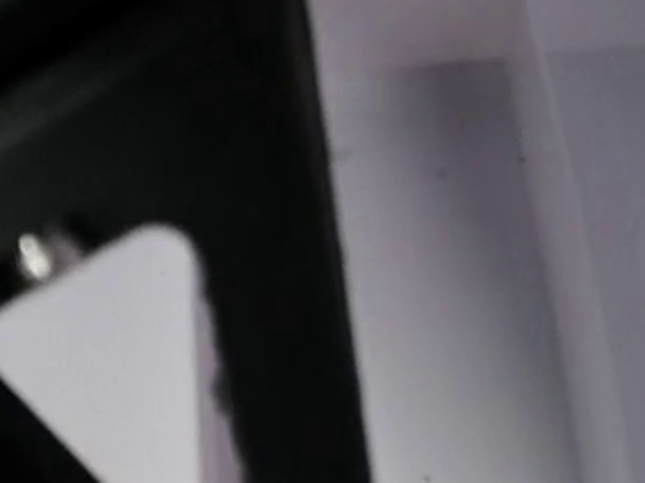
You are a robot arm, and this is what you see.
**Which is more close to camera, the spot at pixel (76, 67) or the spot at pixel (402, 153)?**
spot at pixel (76, 67)

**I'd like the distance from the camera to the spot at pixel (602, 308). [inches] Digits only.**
10.4

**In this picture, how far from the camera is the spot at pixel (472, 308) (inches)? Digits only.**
10.4

